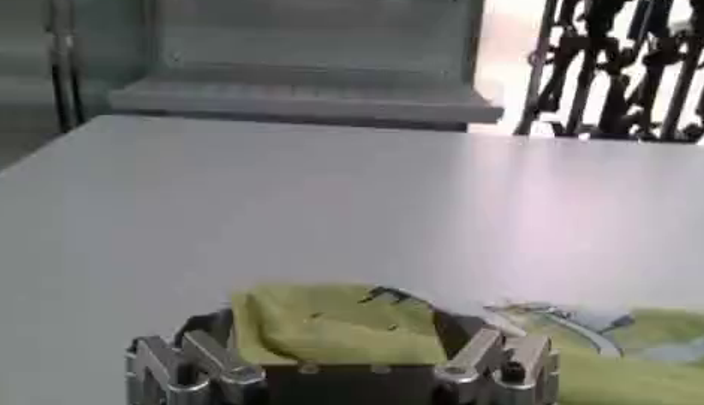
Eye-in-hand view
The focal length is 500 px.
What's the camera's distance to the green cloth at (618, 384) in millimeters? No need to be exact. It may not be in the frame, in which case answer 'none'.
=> 241
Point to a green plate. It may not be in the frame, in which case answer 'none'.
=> none
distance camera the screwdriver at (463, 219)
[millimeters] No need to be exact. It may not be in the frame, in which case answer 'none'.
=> none
